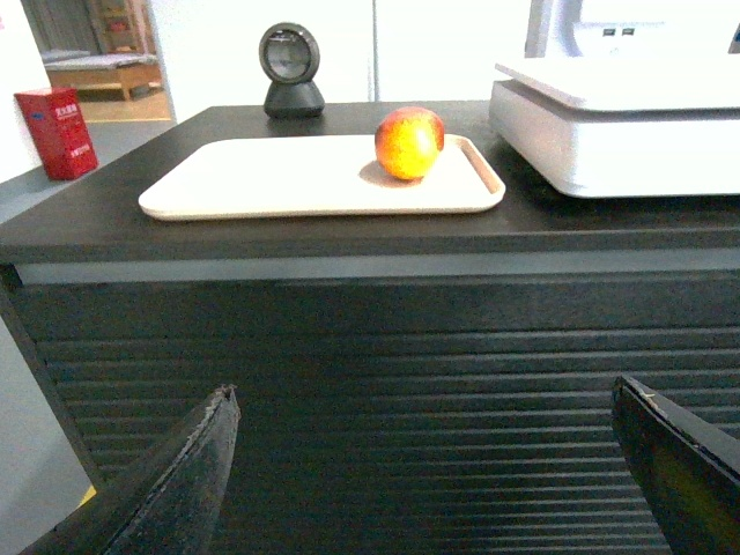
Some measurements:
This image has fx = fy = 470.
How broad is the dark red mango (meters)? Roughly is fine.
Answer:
Just about 0.06 m.
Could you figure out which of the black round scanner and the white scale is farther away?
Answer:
It's the black round scanner.
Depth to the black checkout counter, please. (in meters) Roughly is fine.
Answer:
That's 0.38 m.
